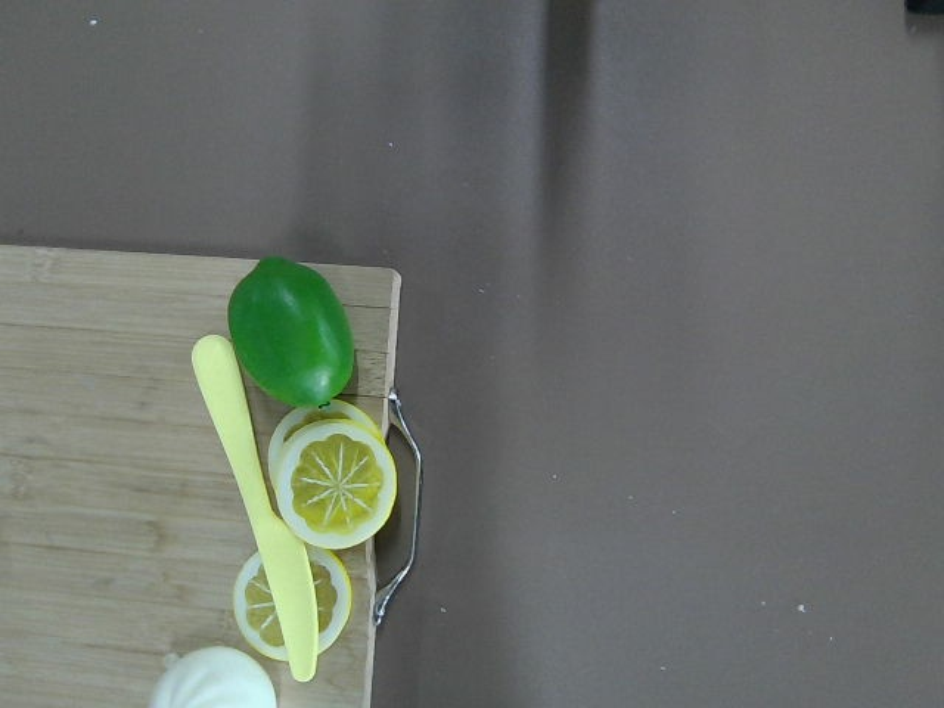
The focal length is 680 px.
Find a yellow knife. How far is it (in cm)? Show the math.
Location: (257, 500)
Edge pixels: (210, 336), (316, 666)
Size in pixels = sqrt((316 - 210)^2 + (666 - 336)^2) = 347 px
Actual size: about 16.8 cm
Distance = focal length * actual size / size in pixels = 680 * 16.8 / 347 = 32.9 cm
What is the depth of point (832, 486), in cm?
33.6
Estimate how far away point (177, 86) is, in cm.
37.0
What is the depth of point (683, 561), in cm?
33.9
